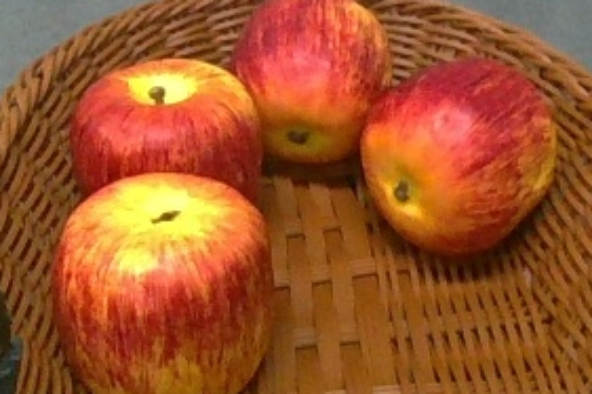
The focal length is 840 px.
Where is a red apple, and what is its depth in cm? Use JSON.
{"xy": [161, 114], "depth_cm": 29.8}
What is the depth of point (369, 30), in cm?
35.6
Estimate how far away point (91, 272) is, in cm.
23.5
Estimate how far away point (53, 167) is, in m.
0.326
